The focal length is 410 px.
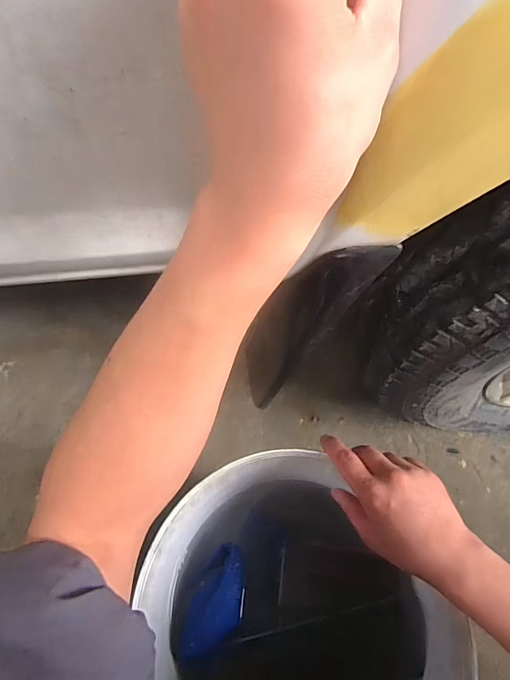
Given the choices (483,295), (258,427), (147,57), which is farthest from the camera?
(258,427)

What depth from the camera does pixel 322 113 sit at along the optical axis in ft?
0.462

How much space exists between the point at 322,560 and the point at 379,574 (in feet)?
0.253

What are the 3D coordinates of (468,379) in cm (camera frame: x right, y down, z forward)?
(23.7, 4.4, 45.2)

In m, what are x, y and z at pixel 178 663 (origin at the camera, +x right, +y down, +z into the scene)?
(-0.084, 0.355, 0.446)

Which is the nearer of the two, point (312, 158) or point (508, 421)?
point (312, 158)

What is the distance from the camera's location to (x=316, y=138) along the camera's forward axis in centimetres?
14.6

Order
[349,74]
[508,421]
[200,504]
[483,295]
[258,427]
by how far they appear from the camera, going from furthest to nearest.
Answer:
[258,427] > [508,421] > [200,504] > [483,295] > [349,74]

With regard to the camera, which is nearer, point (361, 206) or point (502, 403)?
point (361, 206)

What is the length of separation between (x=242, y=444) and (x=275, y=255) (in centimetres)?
70.9

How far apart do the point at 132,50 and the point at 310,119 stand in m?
0.119

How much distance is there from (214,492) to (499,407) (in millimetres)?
485

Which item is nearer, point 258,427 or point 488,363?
point 488,363

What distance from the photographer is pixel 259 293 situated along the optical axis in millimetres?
194

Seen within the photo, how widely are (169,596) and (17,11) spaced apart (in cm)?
53.2

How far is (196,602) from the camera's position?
47.1 centimetres

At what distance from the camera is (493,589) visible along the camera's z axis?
32.9 cm

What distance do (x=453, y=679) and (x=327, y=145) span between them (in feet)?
1.542

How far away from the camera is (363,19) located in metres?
0.141

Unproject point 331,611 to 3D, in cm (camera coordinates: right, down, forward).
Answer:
(10.2, 35.9, 53.9)

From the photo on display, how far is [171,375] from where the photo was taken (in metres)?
0.207

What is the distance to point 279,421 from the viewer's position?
2.775 feet

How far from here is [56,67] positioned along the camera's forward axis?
0.207 metres
